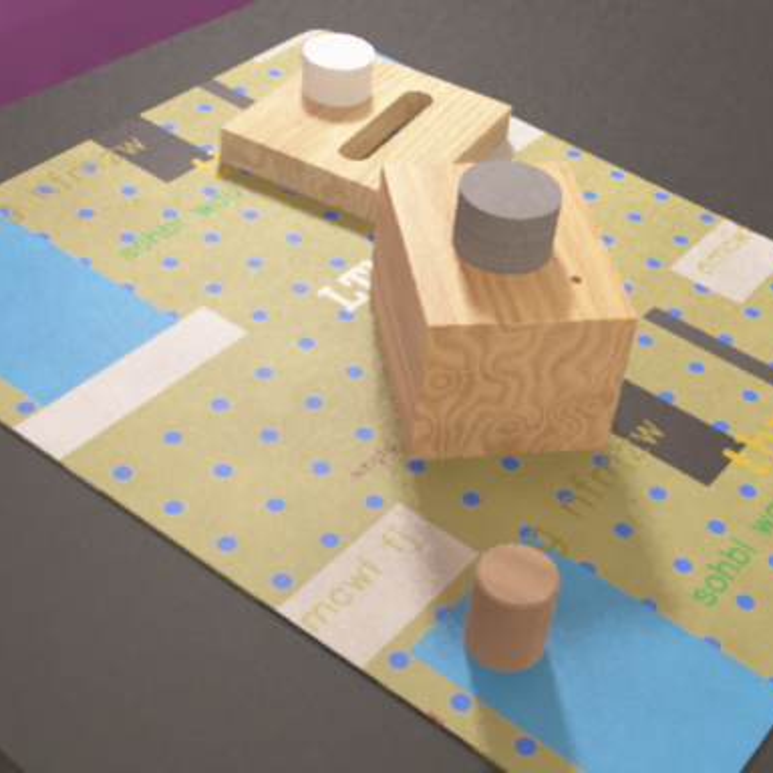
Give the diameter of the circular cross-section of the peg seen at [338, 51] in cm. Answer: 3.7
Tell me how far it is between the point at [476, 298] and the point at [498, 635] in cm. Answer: 13.4
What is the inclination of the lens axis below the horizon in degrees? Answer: 41
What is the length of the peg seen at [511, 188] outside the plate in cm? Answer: 2.7
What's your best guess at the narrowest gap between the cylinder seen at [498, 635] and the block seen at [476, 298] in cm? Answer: 8.0
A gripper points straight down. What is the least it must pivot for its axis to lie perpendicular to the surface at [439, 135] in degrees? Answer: 0
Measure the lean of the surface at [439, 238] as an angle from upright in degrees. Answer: 89
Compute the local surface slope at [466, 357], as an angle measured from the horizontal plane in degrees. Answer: 90
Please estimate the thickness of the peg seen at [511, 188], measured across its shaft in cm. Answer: 4.1
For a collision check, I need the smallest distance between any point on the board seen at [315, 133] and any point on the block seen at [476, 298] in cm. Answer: 4.4
